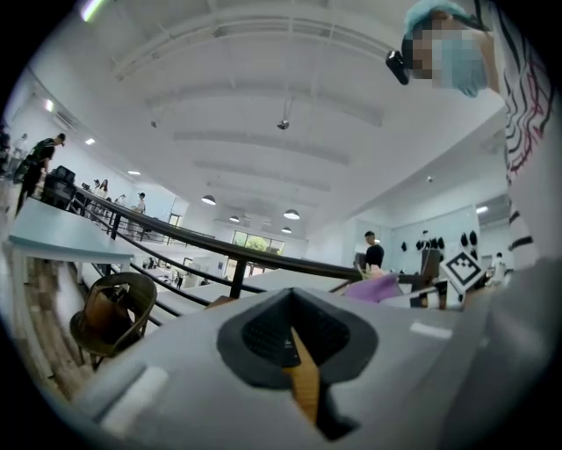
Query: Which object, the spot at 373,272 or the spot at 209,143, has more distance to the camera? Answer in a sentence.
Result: Of the pair the spot at 373,272 and the spot at 209,143, the one farther out is the spot at 209,143.
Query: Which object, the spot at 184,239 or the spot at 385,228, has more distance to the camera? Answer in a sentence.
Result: Of the pair the spot at 184,239 and the spot at 385,228, the one farther out is the spot at 385,228.
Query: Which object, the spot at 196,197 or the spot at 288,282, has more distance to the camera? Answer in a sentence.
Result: Of the pair the spot at 196,197 and the spot at 288,282, the one farther out is the spot at 196,197.
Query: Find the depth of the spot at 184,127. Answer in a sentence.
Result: The distance from the camera to the spot at 184,127 is 2.95m.
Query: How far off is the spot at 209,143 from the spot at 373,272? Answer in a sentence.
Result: The straight-line distance between the spot at 373,272 and the spot at 209,143 is 5.08m.
